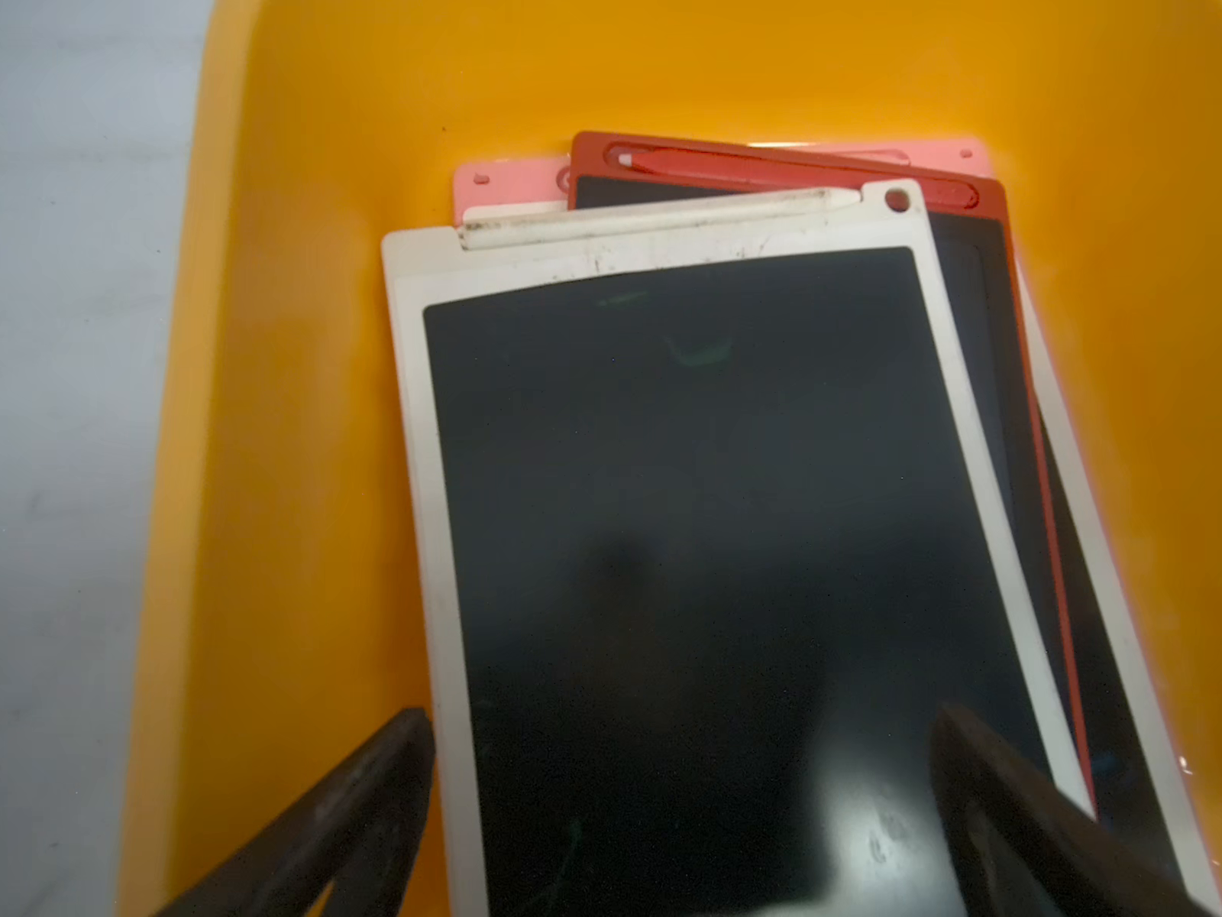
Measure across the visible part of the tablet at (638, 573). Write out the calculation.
Physical size ≈ 14.7 cm
Edges: (423, 596), (1011, 535)
Apparent size = √((1011 − 423)² + (596 − 535)²) = 591 px
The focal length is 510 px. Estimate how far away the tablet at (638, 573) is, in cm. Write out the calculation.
Distance from the camera = focal length × physical size ÷ apparent size = 510 × 14.7 ÷ 591 = 12.7 cm
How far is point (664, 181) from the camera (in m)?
0.152
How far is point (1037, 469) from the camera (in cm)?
15.0
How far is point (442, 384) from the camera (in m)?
0.124
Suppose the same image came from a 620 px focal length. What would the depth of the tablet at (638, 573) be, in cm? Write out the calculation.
Distance from the camera = focal length × physical size ÷ apparent size = 620 × 14.7 ÷ 591 = 15.4 cm
